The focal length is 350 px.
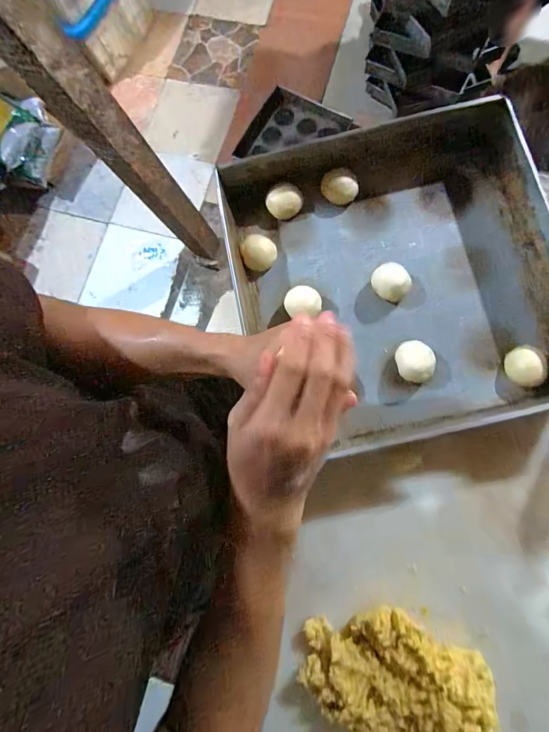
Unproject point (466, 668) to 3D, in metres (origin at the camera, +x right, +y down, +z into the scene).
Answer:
(0.225, 0.340, 0.425)

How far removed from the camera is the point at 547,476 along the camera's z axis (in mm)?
437

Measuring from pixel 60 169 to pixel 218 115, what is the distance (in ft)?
2.668

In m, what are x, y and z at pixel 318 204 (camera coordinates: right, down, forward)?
(0.071, -0.256, 0.503)

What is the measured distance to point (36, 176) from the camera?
4.830ft

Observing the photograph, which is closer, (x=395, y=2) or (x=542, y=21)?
(x=395, y=2)

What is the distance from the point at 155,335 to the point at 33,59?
62.2cm

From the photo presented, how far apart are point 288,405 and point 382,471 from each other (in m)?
0.307

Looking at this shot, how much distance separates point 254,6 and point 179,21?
1.310 feet

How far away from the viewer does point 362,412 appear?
478mm

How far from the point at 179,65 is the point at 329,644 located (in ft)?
7.566

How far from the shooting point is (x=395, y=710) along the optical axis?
0.428 metres

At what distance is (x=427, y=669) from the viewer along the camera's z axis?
0.414m

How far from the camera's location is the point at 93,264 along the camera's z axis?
1.682m

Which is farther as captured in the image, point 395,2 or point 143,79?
point 143,79

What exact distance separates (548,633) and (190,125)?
2.219m

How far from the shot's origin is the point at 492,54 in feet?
3.621

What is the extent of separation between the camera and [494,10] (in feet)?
3.180

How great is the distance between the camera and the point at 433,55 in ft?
3.714

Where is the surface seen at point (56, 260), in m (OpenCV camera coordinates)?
(-1.035, -0.536, 1.725)

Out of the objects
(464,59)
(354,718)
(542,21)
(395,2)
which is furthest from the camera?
(542,21)

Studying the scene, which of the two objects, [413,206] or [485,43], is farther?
[485,43]

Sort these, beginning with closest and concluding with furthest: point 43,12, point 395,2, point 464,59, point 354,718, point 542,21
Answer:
point 354,718 → point 43,12 → point 395,2 → point 464,59 → point 542,21
